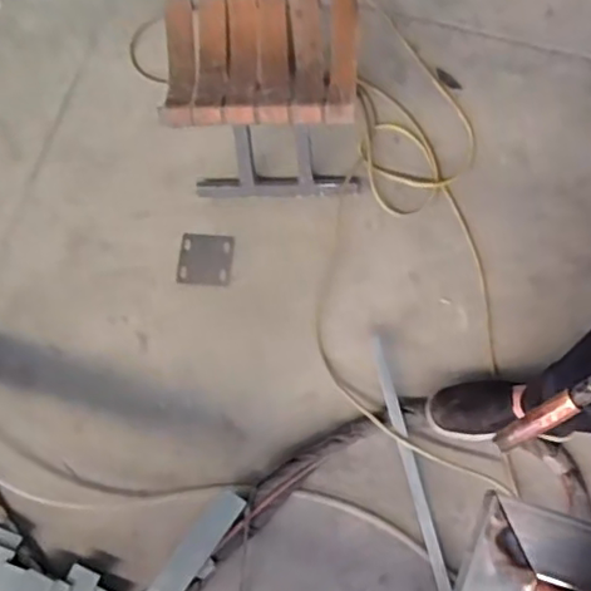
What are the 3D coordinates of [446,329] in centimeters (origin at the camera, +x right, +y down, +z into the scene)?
(28.3, 6.4, 134.8)

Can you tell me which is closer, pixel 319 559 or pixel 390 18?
pixel 319 559

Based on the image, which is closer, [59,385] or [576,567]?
[576,567]

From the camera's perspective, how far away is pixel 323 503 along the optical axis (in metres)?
1.27

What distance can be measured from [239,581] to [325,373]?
0.40 meters

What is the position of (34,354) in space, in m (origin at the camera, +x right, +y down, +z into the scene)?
(-0.502, 0.119, 1.474)

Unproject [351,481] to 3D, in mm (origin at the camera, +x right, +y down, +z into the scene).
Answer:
(101, 332, 1279)

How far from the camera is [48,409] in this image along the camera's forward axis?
141.3 cm

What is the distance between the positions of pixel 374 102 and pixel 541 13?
0.43 metres

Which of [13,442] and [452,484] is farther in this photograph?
[13,442]

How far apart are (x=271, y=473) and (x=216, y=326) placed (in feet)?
1.02

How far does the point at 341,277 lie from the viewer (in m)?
1.44

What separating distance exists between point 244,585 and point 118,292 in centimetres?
61.7

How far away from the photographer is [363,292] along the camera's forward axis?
4.675ft

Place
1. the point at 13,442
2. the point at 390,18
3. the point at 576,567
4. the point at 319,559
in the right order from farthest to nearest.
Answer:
the point at 390,18 → the point at 13,442 → the point at 319,559 → the point at 576,567

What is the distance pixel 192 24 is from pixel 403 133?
18.62 inches

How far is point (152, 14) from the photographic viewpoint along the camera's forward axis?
1787 millimetres

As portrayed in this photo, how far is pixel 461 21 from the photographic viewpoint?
1.61 meters

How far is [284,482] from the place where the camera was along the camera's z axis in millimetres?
1263

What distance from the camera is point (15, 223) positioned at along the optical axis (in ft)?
5.07

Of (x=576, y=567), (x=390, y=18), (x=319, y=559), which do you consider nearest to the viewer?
(x=576, y=567)

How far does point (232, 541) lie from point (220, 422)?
220 mm

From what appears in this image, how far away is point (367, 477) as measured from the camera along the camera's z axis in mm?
1278
